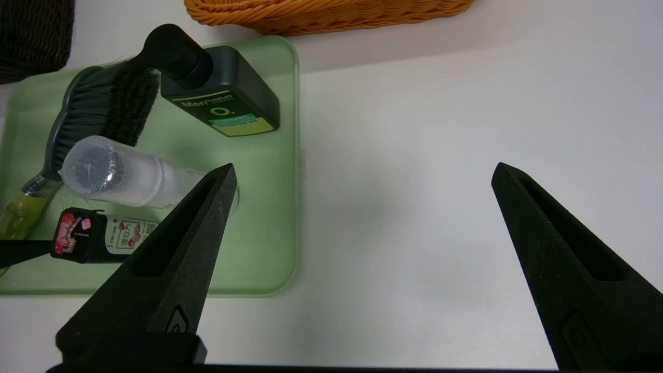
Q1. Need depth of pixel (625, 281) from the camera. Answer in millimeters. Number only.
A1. 68

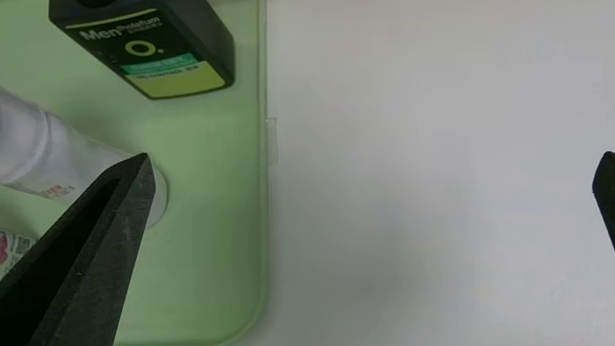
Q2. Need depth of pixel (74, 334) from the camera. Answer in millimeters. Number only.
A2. 82

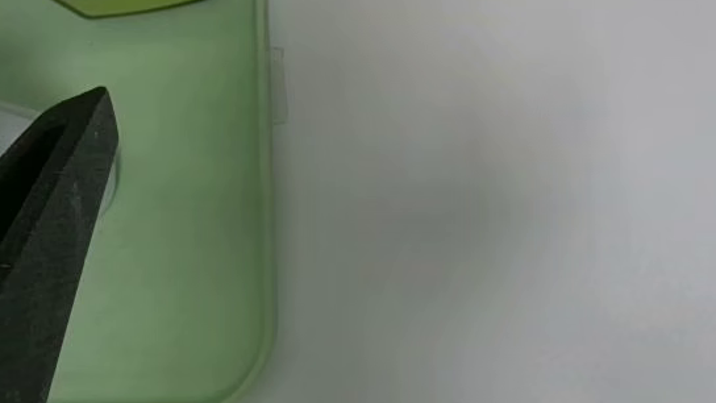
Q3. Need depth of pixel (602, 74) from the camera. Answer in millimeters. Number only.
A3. 304

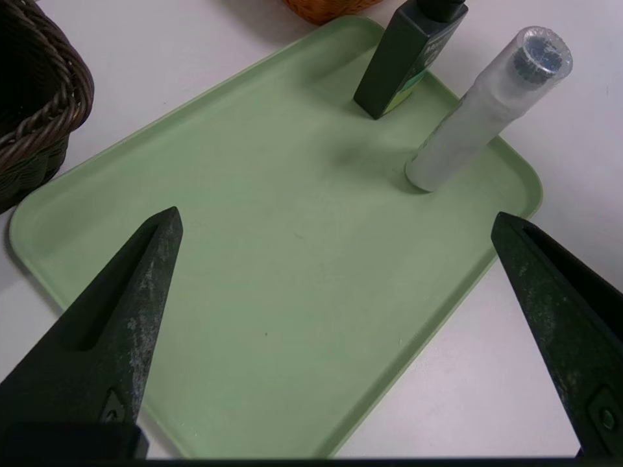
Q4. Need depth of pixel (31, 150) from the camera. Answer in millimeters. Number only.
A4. 211

